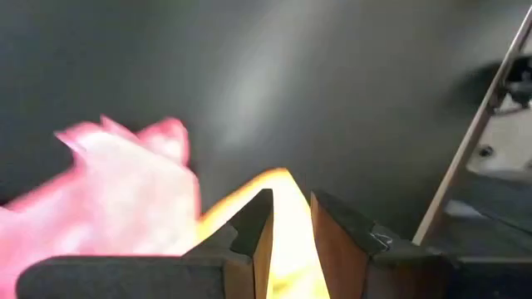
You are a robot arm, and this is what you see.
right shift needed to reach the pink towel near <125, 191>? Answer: no
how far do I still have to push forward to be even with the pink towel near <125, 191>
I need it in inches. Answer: The approach depth from the fingertips to the pink towel near <125, 191> is about 3.2 in.
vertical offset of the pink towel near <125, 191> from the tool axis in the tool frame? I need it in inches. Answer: The up/down offset of the pink towel near <125, 191> from the tool axis, in gripper coordinates, is 1.6 in down.
